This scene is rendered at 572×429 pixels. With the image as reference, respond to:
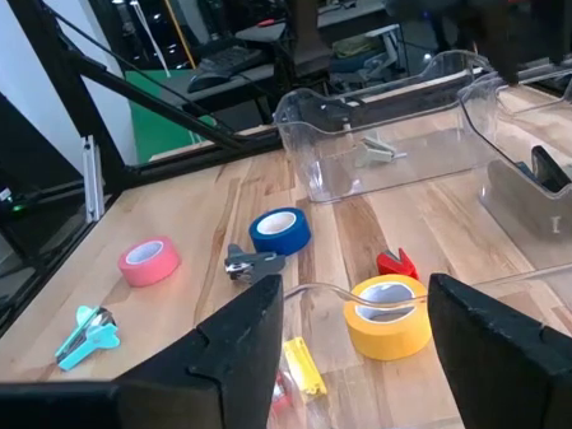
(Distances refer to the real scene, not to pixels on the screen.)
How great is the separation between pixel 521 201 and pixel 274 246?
0.762ft

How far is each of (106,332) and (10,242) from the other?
3.27 m

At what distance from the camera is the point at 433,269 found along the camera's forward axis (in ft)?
1.09

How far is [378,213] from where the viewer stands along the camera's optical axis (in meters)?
0.44

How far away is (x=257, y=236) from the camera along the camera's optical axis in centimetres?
42.0

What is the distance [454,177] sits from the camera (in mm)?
458

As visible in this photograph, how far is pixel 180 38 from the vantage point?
3527mm

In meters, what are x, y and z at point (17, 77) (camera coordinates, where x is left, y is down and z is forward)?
(1.794, -0.922, 2.934)

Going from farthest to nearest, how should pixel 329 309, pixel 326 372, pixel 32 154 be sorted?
pixel 32 154 → pixel 329 309 → pixel 326 372

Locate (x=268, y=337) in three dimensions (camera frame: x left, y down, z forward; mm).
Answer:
(3, 26, 86)

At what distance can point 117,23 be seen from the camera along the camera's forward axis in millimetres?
3493

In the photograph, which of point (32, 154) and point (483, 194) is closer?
point (483, 194)

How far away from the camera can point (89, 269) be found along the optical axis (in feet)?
1.73

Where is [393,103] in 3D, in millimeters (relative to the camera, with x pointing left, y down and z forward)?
(-114, -118, 431)

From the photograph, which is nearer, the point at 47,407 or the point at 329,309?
the point at 47,407

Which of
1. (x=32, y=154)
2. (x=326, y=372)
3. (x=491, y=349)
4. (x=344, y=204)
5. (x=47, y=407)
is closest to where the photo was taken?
(x=47, y=407)

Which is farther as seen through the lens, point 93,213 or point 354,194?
point 93,213

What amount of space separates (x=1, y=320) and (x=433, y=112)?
0.52 meters

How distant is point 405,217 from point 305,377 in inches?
8.55

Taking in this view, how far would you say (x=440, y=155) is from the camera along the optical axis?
45.8 cm

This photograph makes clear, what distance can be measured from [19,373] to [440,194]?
43.6 centimetres

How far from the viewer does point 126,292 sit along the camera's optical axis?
1.484 feet

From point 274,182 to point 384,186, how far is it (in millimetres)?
177
